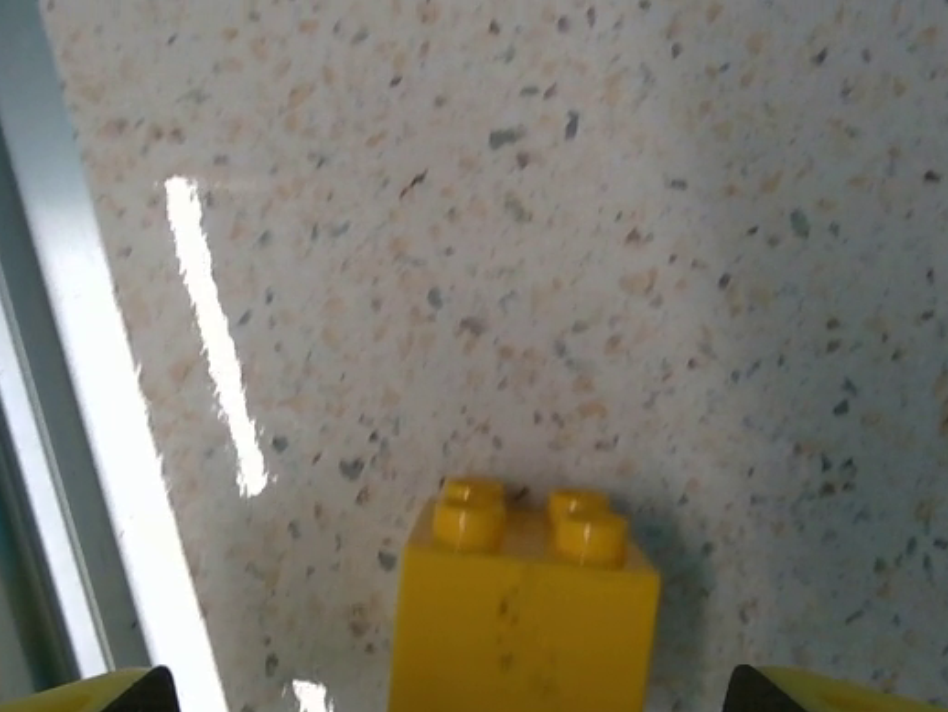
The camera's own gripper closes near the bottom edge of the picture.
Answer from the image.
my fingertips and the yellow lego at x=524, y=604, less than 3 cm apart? Yes.
